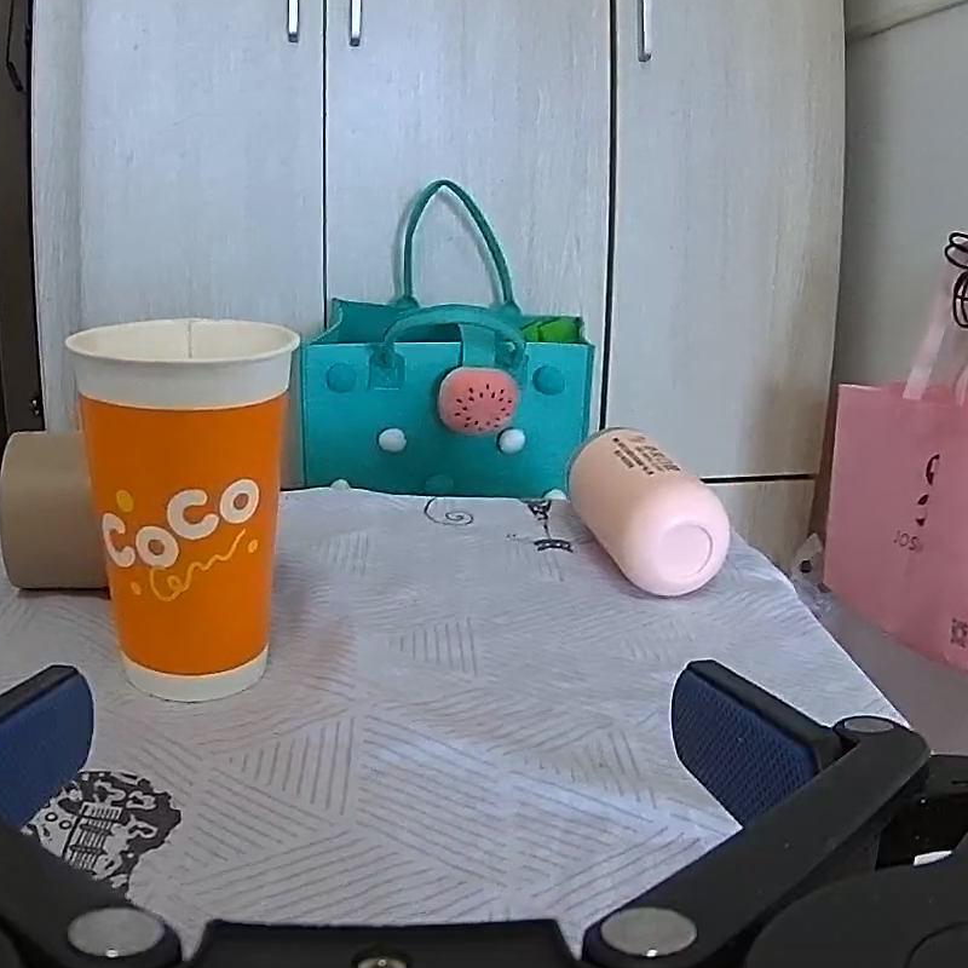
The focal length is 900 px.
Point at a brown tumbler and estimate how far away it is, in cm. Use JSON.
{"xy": [47, 511], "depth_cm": 37.9}
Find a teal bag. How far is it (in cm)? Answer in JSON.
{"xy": [445, 398], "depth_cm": 85.8}
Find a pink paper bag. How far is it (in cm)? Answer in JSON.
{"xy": [926, 519], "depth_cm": 80.1}
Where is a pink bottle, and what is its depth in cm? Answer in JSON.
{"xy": [649, 511], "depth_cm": 40.7}
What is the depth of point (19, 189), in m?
1.13
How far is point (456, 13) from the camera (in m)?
0.95
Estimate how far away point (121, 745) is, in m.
0.29
